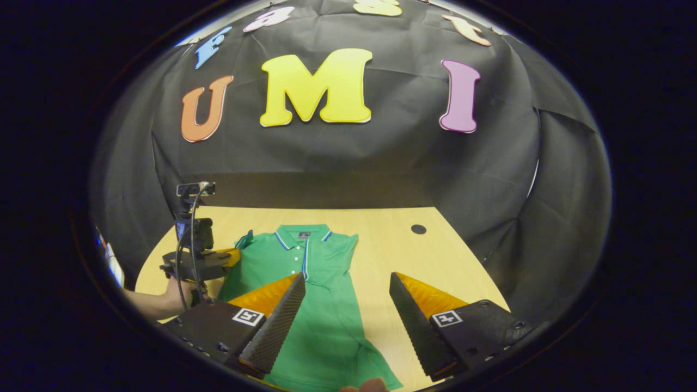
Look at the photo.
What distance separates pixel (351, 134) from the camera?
0.470 m
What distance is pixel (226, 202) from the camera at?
0.602 m
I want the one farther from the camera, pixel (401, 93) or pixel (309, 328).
Pixel (401, 93)
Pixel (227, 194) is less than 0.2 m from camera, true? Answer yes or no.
No
